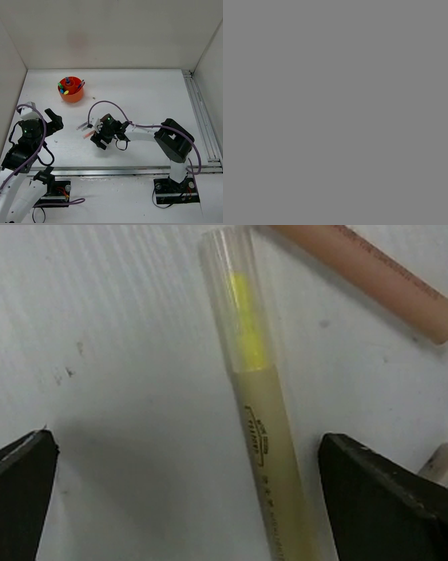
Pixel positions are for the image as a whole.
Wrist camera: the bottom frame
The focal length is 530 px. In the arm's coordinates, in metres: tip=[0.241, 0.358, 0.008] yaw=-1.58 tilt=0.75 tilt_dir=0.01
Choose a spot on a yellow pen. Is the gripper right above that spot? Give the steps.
Yellow pen: pixel (263, 480)
Where the gripper would land: (184, 441)
Gap right in the image ~ 0.022 m
Gap up in the image ~ -0.011 m
Image right, in the arm's axes = (cos(yaw), sin(yaw)) = (cos(-1.58), sin(-1.58)) = (-0.009, -1.000)
Image up, in the arm's axes = (-sin(yaw), cos(yaw)) = (1.000, -0.009)
Move = gap right * image right + gap up * image up = 0.022 * (-0.009, -1.000) + (-0.011) * (1.000, -0.009) = (-0.011, -0.022) m
Target = tip + move = (0.241, 0.358) + (-0.011, -0.022) = (0.230, 0.336) m
Distance to move = sqrt((-0.011)**2 + (-0.022)**2) = 0.025 m
Lined up (within 0.02 m)? 0.025 >= 0.02, so no
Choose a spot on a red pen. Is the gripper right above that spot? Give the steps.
Red pen: pixel (296, 227)
Where the gripper would land: (184, 441)
Gap right in the image ~ 0.030 m
Gap up in the image ~ 0.058 m
Image right, in the arm's axes = (cos(yaw), sin(yaw)) = (cos(-1.58), sin(-1.58)) = (-0.009, -1.000)
Image up, in the arm's axes = (-sin(yaw), cos(yaw)) = (1.000, -0.009)
Move = gap right * image right + gap up * image up = 0.030 * (-0.009, -1.000) + 0.058 * (1.000, -0.009) = (0.058, -0.031) m
Target = tip + move = (0.241, 0.358) + (0.058, -0.031) = (0.299, 0.327) m
Distance to move = sqrt(0.058**2 + (-0.031)**2) = 0.066 m
Lined up (within 0.02 m)? 0.066 >= 0.02, so no
